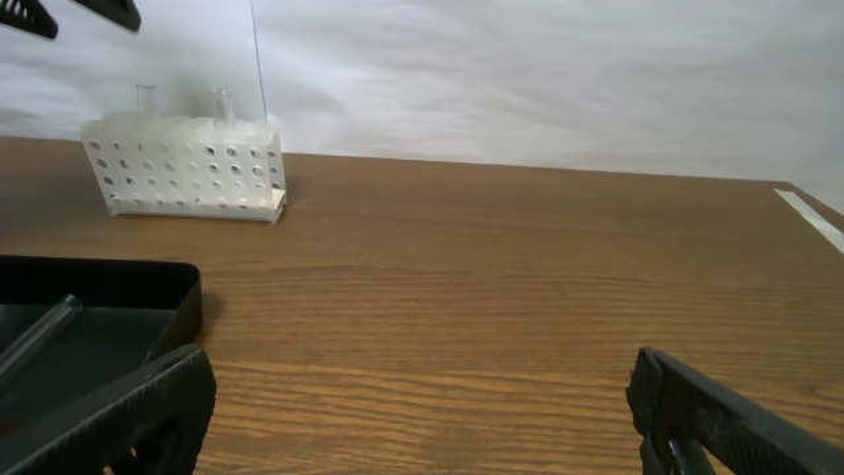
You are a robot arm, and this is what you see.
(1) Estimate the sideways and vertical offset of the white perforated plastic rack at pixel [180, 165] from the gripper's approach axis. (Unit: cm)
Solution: 24.8 cm to the left; 6.4 cm down
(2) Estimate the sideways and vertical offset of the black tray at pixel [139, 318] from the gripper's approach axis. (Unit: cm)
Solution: 22.2 cm to the left; 13.7 cm down
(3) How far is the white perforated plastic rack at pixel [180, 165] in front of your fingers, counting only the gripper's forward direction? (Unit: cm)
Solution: 33.9 cm
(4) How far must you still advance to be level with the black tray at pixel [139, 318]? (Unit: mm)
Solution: 188 mm
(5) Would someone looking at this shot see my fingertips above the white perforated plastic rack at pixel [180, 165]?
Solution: no
